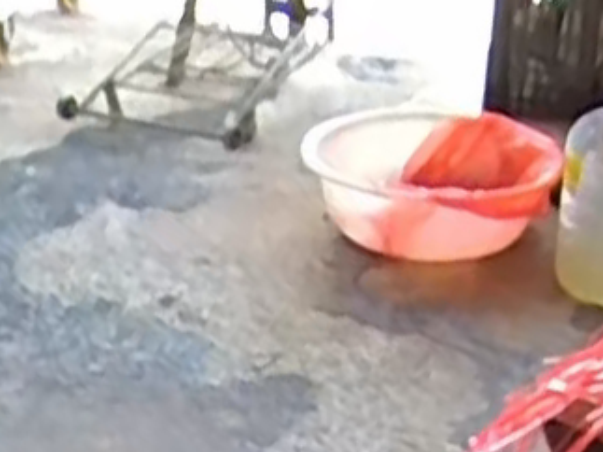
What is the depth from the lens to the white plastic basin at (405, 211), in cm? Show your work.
Opposite edges: (300, 160), (561, 168)
True size across the line of sight ≈ 36.4 cm
Size in pixels = √((561 − 300)² + (168 − 160)²) = 261 px
Focal length ≈ 1240 px
Distance = focal length × true size / size in pixels = 1240 × 36.4 / 261 = 172.9 cm
